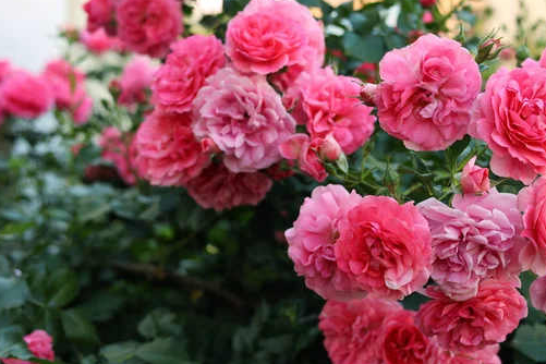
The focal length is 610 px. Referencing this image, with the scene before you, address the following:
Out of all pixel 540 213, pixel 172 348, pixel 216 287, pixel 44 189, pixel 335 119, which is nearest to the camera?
pixel 540 213

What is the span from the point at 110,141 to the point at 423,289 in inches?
35.8

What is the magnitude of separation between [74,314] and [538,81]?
2.30 feet

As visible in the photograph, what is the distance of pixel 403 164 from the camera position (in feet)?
2.18

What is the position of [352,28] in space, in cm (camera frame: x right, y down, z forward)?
(11, -22, 88)

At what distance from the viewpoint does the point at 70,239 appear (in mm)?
1220

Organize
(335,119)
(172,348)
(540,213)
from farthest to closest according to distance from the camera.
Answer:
(172,348) > (335,119) > (540,213)

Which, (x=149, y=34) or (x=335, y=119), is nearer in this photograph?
(x=335, y=119)

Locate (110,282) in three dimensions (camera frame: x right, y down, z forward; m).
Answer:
(-0.34, 0.21, 1.28)

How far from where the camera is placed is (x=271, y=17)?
68 cm

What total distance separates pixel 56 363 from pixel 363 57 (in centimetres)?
54

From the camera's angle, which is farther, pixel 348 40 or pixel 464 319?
pixel 348 40

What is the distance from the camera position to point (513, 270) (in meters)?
0.51

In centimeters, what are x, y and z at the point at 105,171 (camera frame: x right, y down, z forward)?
(-38, -2, 139)

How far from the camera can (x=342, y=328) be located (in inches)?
26.7

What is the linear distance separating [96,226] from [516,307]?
89cm

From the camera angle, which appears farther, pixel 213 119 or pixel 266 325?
pixel 266 325

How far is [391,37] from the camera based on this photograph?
2.90 ft

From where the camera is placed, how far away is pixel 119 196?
4.02ft

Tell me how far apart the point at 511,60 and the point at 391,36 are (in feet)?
1.23

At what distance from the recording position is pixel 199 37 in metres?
0.73

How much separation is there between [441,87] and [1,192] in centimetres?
139

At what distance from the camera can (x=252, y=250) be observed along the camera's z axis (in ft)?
3.21
